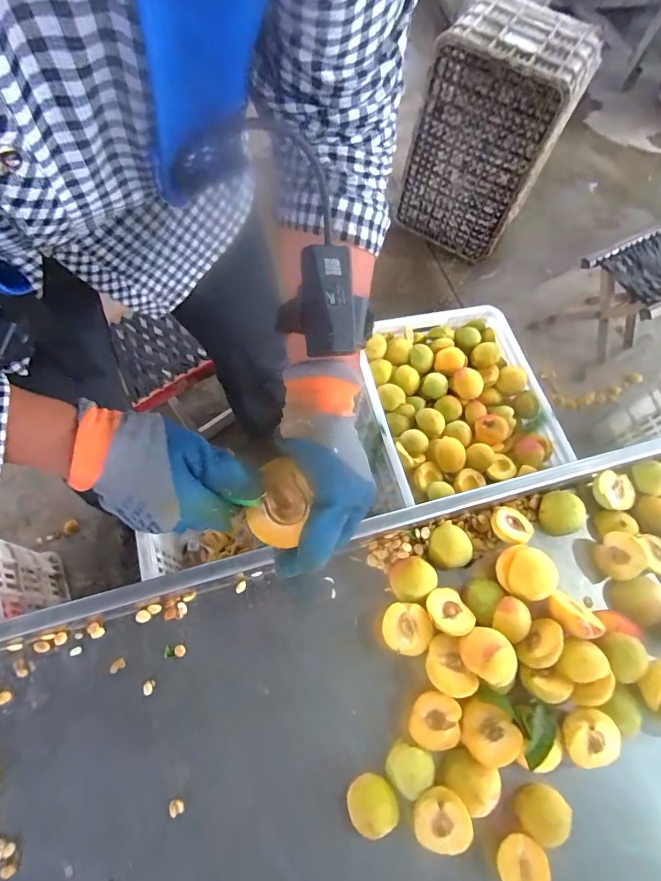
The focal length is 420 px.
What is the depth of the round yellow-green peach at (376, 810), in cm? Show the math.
Edge pixels: (372, 772), (373, 841)
Actual size ≈ 7.5 cm
Size in the image = √((373 − 372)² + (841 − 772)²) = 69 px
Distance from the camera = focal length × actual size ÷ size in the image = 420 × 7.5 ÷ 69 = 45.7 cm
